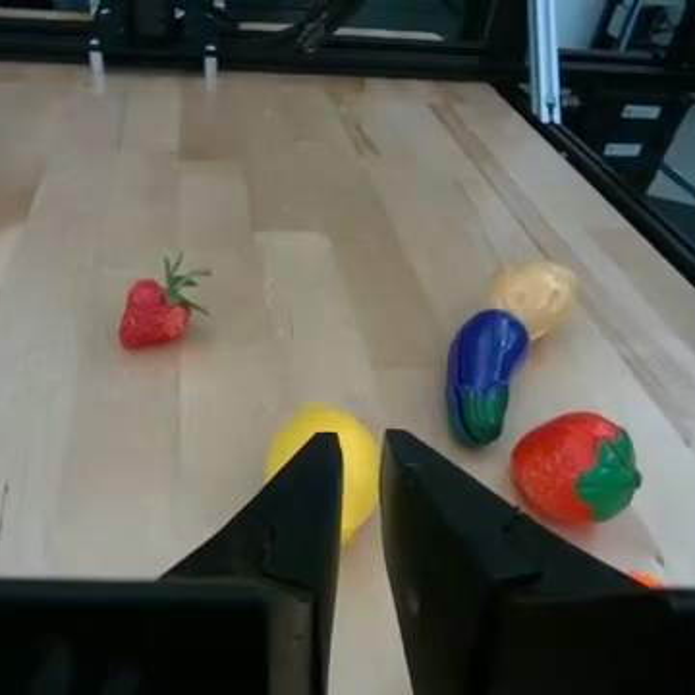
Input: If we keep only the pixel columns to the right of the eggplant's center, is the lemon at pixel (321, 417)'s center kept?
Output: no
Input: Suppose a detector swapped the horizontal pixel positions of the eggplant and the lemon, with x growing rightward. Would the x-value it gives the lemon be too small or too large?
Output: too large
